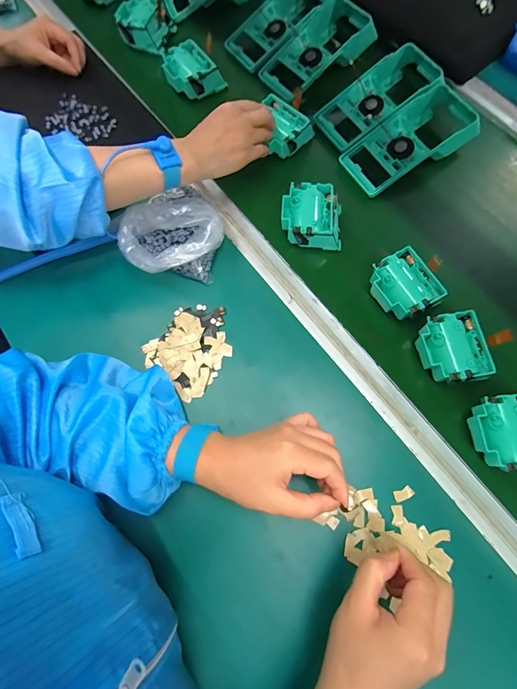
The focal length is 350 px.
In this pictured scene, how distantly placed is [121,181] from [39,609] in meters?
0.375

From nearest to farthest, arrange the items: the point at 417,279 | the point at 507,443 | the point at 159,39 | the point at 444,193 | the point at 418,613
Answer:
the point at 418,613
the point at 507,443
the point at 417,279
the point at 444,193
the point at 159,39

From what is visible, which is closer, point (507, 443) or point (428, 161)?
point (507, 443)

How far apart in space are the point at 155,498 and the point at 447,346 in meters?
0.337

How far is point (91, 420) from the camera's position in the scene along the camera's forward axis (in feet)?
1.068

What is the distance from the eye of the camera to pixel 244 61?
0.585 metres

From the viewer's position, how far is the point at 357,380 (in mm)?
401

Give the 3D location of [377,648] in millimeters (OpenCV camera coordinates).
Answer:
(86, 220, 252)

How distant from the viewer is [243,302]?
438 millimetres

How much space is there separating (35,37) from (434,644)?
0.860m

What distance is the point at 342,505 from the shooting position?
0.313 m

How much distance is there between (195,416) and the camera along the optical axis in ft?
1.290

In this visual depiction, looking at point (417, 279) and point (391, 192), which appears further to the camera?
point (391, 192)

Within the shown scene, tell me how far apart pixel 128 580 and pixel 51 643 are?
2.59 inches

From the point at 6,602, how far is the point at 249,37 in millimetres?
772

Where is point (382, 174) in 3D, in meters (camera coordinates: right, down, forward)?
(0.172, -0.236, 0.483)

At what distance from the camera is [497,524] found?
34.8 centimetres

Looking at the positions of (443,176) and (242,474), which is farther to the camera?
(443,176)

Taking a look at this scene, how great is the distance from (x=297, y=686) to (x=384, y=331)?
362mm

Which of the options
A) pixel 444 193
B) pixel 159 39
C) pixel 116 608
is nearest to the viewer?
pixel 116 608

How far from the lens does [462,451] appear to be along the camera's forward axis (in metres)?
0.389

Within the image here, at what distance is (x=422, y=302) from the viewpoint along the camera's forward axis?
396 millimetres

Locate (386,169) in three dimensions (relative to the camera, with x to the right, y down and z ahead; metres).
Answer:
(0.178, -0.243, 0.485)
